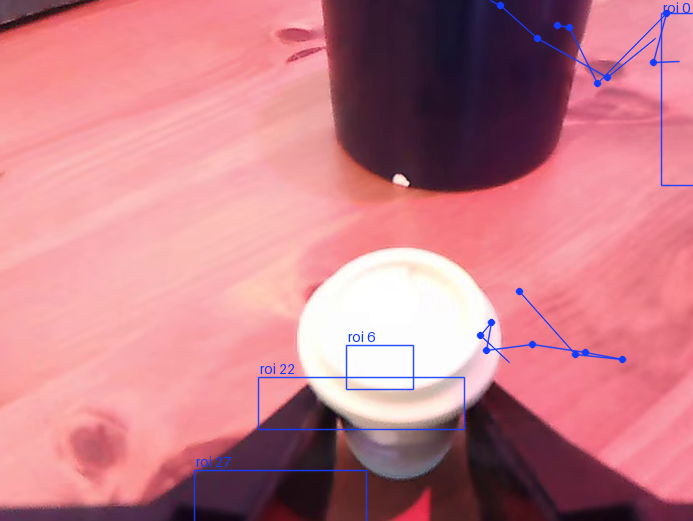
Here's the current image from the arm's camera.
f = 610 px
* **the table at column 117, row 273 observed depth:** 178 mm
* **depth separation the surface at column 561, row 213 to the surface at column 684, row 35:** 65 mm
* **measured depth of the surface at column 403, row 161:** 191 mm
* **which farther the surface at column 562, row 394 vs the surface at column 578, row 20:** the surface at column 578, row 20
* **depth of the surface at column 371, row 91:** 181 mm
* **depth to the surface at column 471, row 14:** 152 mm
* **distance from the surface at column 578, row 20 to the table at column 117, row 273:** 150 mm
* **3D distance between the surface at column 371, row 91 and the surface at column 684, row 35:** 156 mm
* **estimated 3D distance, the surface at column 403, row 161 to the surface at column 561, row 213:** 51 mm
